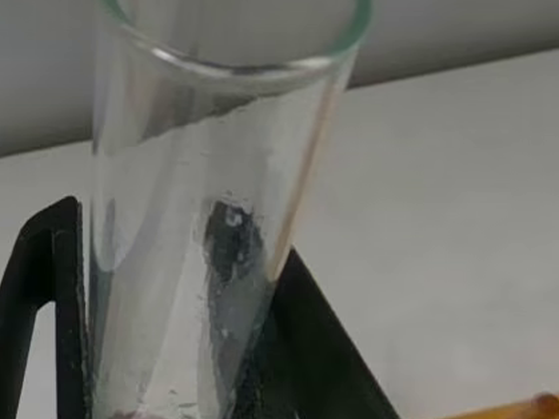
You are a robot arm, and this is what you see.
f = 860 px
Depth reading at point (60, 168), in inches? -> Approximately 14.7 inches.
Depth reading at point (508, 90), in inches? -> Approximately 16.7 inches.
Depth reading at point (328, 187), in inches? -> Approximately 15.2 inches.
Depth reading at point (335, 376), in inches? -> Approximately 3.8 inches.
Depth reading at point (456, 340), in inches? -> Approximately 14.0 inches.
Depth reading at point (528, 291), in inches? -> Approximately 14.7 inches.
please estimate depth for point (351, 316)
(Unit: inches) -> Approximately 14.0 inches.
